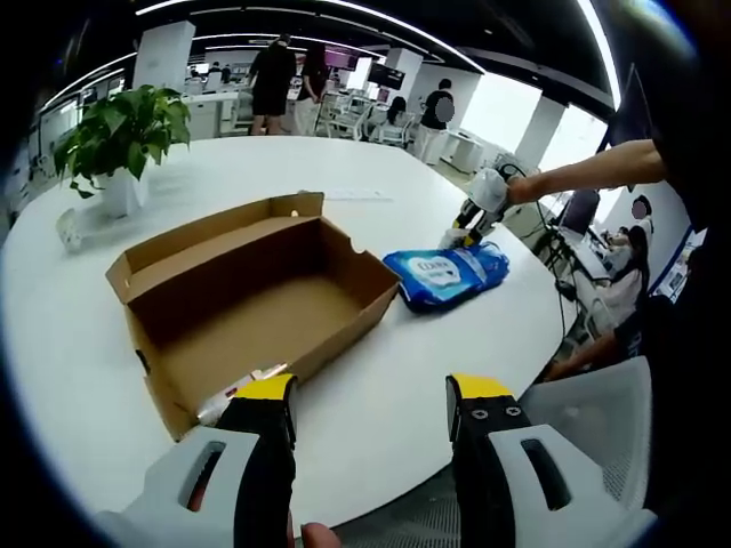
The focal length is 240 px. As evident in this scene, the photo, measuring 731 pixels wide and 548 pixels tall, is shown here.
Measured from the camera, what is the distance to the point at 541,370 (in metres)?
0.360

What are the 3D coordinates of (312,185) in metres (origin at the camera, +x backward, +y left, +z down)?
(-0.593, 0.164, -0.229)

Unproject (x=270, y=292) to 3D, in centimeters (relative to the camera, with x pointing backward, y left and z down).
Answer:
(-32.0, 14.9, 2.9)

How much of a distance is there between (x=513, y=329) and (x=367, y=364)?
0.309 metres

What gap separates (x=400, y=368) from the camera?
0.300 metres

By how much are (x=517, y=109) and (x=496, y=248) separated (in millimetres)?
5332

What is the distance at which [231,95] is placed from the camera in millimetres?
2012

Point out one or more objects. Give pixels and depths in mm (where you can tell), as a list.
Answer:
- crinkled clear wrapper (214,407)
- brown cardboard shoe box (257,303): 302 mm
- white round table (377,377): 281 mm
- potted plant (119,138)

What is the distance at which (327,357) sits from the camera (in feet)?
0.826

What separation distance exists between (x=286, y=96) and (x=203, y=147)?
6.691ft

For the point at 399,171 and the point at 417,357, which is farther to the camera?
the point at 399,171

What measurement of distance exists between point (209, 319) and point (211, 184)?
41.4 centimetres

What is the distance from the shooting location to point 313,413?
226mm

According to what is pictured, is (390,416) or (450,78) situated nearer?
(390,416)

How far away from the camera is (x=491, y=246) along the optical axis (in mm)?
501

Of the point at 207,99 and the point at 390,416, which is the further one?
the point at 207,99

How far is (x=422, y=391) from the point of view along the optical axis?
0.282 metres

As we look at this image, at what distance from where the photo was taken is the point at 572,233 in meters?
0.742
